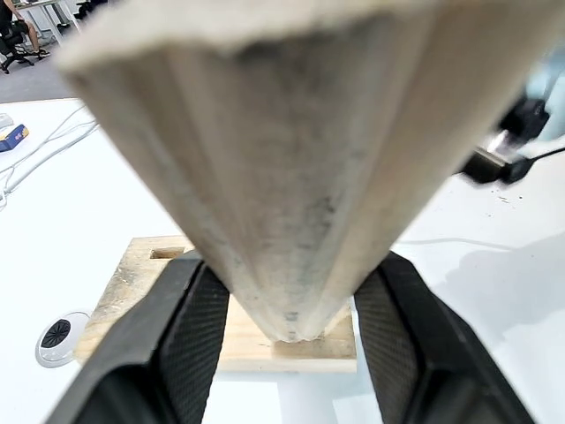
Question: What depth would a depth sensor at the camera report for the stool leg seen at [265, 177]?
Answer: approx. 0.04 meters

Question: i need the depth for pixel [383, 63]
Answer: approx. 0.03 meters

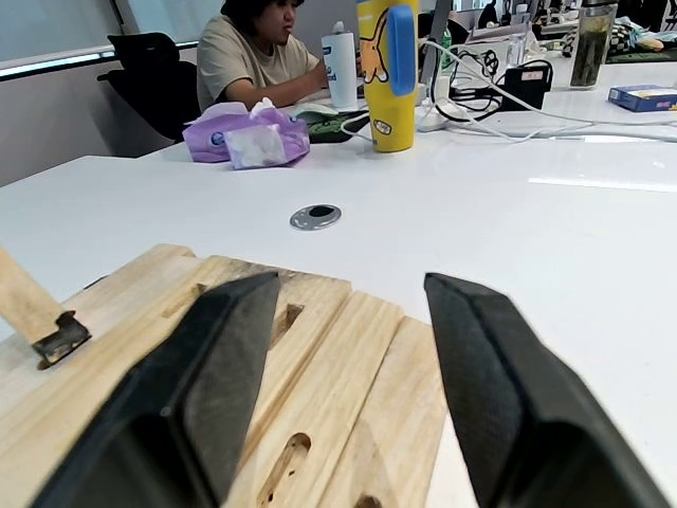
Question: What depth would a depth sensor at the camera report for pixel [593, 306]?
Answer: approx. 0.20 meters

Question: i need the depth for the board seen at [317, 423]
Answer: approx. 0.14 meters

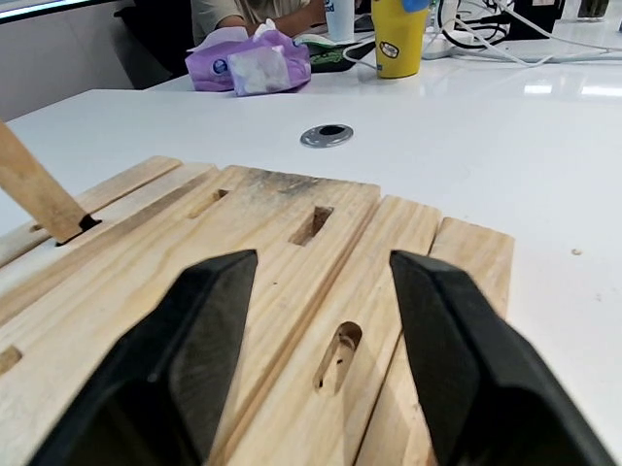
Question: What depth would a depth sensor at the camera report for pixel [5, 297]?
Answer: approx. 0.16 meters

Question: i need the depth for pixel [315, 164]
Answer: approx. 0.28 meters

